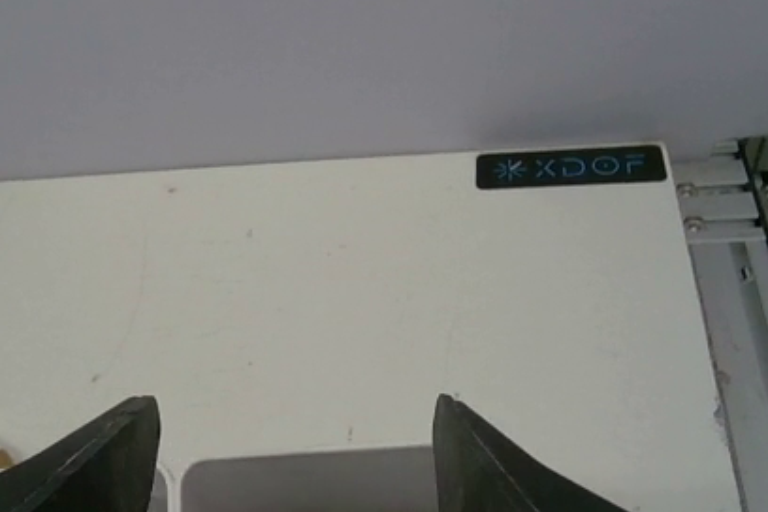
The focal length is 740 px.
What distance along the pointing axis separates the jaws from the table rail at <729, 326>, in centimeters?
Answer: 16.3cm
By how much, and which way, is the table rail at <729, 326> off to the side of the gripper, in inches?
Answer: right: 8.4in
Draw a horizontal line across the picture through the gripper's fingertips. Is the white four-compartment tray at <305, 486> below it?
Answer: yes
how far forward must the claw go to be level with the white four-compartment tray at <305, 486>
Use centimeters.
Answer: 2.1cm
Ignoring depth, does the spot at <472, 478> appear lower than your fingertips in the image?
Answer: yes
